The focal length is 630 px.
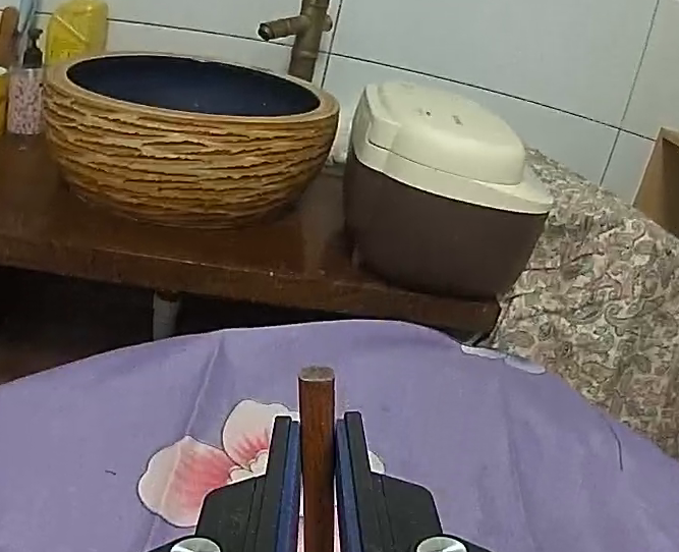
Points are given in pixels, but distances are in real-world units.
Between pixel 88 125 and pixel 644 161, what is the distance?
105.4 cm

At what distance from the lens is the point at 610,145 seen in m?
1.139

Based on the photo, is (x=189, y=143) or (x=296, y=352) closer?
(x=296, y=352)

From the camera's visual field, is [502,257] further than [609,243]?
No

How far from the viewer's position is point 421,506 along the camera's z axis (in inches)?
3.60

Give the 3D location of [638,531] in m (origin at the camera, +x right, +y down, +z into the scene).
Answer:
(0.227, 0.192, 0.406)

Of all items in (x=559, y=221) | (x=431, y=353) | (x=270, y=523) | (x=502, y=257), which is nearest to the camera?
(x=270, y=523)

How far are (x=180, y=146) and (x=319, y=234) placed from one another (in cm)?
21.9

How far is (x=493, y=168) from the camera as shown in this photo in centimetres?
61.1

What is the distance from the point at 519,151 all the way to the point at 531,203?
0.185 ft

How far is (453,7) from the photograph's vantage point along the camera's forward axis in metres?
0.986

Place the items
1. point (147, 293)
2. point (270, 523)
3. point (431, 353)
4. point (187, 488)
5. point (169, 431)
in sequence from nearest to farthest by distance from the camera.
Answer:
point (270, 523), point (187, 488), point (169, 431), point (431, 353), point (147, 293)

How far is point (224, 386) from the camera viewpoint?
44.8 cm

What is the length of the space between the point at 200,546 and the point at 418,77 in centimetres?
104.4

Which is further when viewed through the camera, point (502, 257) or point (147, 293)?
point (147, 293)

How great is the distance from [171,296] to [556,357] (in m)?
0.546

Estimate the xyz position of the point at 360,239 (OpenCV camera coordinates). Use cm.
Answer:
(2.4, -4.0, 69.2)

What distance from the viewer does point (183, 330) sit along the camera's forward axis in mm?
926

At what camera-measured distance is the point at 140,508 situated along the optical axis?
34.2cm

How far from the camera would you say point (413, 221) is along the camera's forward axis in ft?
2.084

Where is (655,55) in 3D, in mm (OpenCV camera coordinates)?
(618, -428, 1056)

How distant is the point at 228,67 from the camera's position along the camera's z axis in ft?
2.926

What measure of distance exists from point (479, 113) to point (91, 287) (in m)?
0.690
